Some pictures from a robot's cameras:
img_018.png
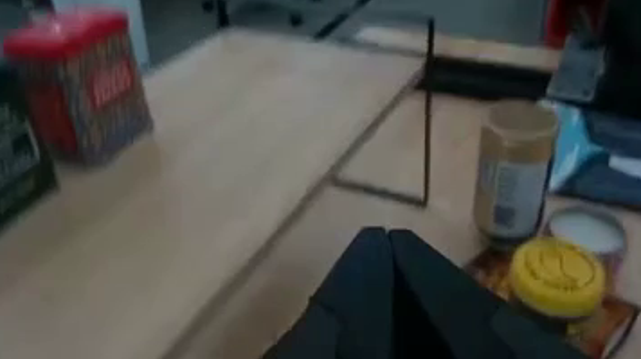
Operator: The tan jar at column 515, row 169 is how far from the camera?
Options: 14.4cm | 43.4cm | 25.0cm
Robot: 43.4cm
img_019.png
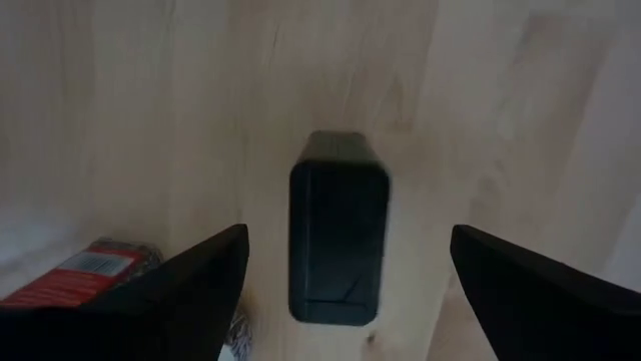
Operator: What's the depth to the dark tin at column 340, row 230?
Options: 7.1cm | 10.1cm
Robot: 10.1cm
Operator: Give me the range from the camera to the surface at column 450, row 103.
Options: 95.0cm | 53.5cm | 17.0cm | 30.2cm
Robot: 17.0cm
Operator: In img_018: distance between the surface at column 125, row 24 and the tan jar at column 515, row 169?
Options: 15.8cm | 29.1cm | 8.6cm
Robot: 29.1cm
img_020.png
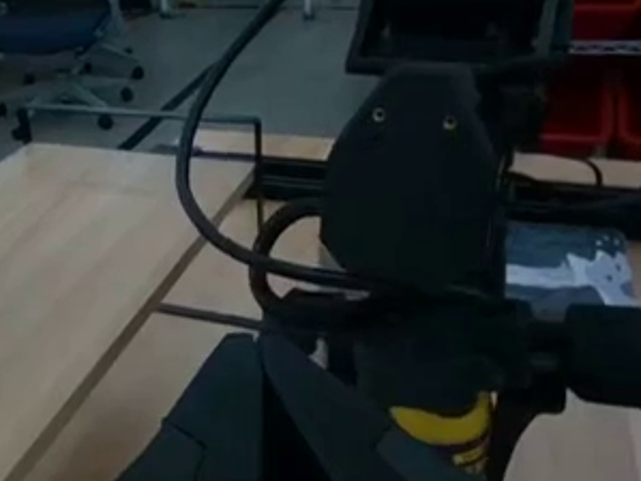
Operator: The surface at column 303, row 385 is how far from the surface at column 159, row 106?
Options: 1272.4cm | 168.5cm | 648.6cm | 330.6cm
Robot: 330.6cm
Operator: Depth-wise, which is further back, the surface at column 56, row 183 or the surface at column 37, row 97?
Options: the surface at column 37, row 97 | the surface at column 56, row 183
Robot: the surface at column 37, row 97
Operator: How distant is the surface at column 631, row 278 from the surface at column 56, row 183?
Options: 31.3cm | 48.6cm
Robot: 48.6cm
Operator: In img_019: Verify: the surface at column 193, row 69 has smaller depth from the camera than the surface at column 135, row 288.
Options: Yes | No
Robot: No
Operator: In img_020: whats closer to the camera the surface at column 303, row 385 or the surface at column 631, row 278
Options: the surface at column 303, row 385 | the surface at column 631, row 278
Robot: the surface at column 303, row 385
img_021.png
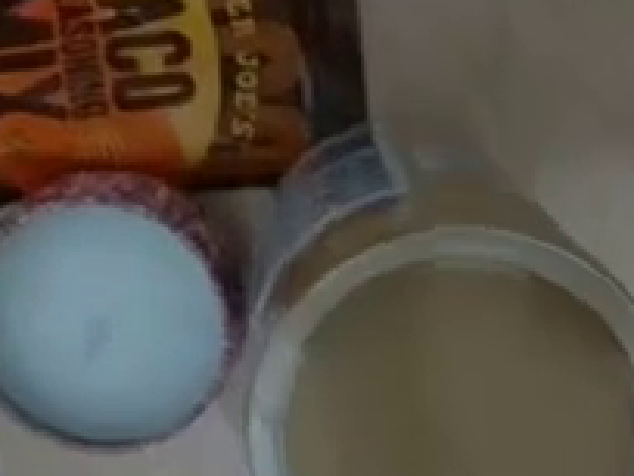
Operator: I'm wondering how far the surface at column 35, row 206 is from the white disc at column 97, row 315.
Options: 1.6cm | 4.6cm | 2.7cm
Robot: 2.7cm
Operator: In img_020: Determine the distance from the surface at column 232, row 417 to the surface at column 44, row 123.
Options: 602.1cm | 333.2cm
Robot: 333.2cm
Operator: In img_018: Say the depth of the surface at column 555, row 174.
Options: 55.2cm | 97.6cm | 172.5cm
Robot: 55.2cm
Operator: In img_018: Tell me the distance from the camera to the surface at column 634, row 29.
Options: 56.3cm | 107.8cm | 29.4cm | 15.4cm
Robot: 56.3cm
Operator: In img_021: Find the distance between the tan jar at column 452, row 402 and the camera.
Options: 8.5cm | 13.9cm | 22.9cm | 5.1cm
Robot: 13.9cm
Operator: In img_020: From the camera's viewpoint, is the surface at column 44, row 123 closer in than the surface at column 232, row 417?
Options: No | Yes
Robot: No
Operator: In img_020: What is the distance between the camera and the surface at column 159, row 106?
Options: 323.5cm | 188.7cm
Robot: 323.5cm
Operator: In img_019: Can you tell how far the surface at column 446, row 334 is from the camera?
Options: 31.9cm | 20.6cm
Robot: 20.6cm
